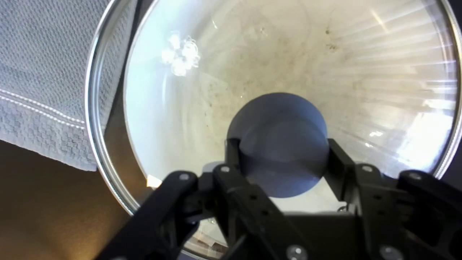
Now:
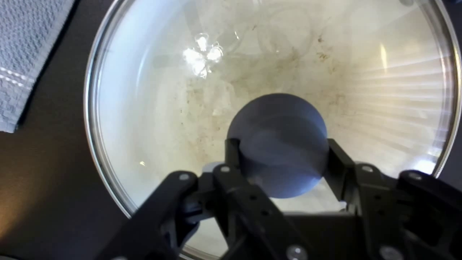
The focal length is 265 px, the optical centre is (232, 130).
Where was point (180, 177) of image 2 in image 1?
on the gripper
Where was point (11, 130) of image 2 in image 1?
[94, 169]
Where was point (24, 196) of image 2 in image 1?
[110, 221]
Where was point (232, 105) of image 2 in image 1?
hidden
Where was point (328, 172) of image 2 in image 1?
on the gripper
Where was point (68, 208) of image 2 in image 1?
hidden
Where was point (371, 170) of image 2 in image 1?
on the gripper
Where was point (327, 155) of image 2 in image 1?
on the gripper
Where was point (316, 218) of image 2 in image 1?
on the gripper
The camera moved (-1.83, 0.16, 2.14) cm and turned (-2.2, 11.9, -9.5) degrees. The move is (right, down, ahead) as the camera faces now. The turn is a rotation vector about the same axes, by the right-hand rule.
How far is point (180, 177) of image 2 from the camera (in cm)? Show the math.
Match in image 1: it moves with the camera, so can't triangulate
Estimated depth: about 11.5 cm
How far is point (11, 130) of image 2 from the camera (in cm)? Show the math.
Match in image 1: (94, 169)
Lens distortion: small
Corrected for the turn = (94, 169) rotated by (2.2, -11.9, 9.5) degrees = (10, 132)
Disparity in y = 132 - 130 = 2 px, too small to triangulate
Estimated depth: about 26.4 cm
